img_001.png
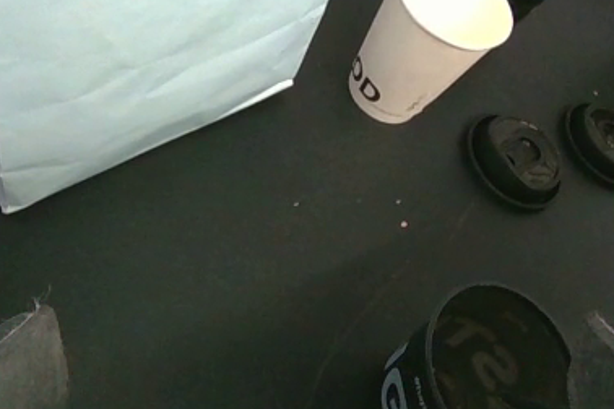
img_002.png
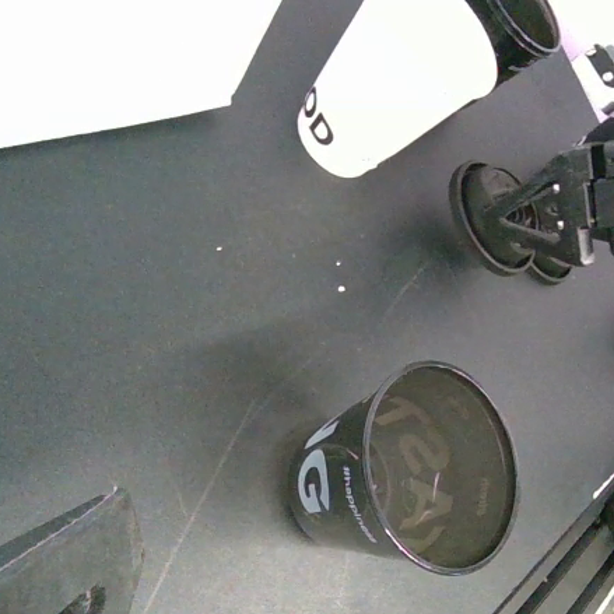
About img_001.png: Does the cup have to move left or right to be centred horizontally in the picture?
Left

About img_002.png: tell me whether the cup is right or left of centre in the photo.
Right

